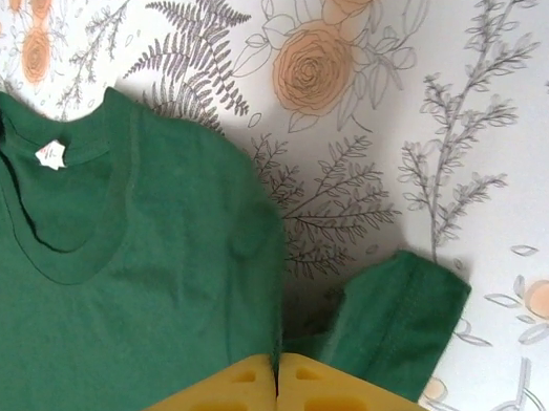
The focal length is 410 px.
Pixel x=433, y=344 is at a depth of 15.5 cm.
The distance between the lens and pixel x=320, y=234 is 18.4 cm.
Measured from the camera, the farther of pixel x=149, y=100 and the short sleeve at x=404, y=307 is pixel x=149, y=100.
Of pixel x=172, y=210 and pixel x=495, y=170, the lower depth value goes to pixel x=495, y=170.
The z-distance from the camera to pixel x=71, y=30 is 28.2 cm.
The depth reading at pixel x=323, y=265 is 18.4 cm.
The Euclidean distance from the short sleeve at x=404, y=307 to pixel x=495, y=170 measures 6.0 cm.
